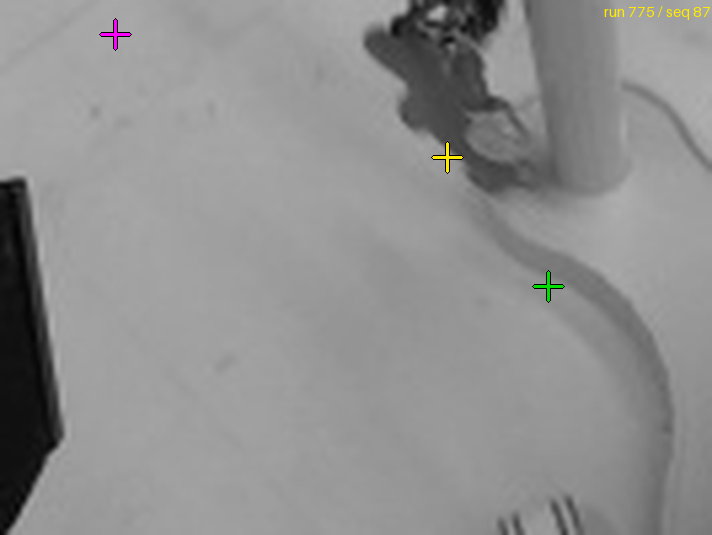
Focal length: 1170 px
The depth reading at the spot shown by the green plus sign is 30.6 cm.
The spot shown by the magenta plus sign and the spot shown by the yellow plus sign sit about 12.8 cm from each other.
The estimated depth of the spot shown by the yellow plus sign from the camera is 33.4 cm.
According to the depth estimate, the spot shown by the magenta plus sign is 38.9 cm from the camera.
